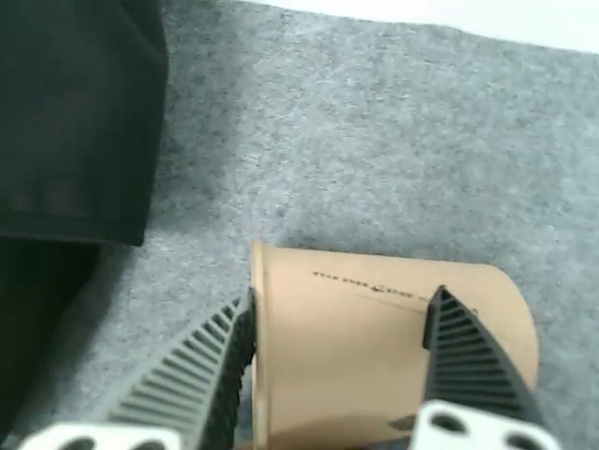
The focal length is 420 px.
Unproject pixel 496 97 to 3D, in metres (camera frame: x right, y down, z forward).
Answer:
(0.094, -0.061, 0.200)

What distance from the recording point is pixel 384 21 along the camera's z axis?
214mm

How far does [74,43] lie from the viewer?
0.14 m

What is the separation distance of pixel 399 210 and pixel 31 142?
0.463 feet

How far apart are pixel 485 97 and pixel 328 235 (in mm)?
100

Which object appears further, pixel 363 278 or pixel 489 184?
pixel 489 184

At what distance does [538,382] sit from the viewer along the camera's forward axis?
0.17 m

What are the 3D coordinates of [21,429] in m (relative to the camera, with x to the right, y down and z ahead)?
(-0.114, 0.084, 0.174)

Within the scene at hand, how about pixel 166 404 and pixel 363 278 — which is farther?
pixel 363 278

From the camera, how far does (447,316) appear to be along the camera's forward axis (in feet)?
0.36

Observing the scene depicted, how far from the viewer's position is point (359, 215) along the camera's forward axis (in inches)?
7.45

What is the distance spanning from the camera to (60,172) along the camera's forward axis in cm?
13.7

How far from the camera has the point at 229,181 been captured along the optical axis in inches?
7.75

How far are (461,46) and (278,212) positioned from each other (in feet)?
0.40

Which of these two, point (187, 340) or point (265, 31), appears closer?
point (187, 340)

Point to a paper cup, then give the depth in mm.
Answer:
(374,348), 127 mm

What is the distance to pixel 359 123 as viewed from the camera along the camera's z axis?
0.20 meters

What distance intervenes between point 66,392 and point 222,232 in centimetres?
9.2
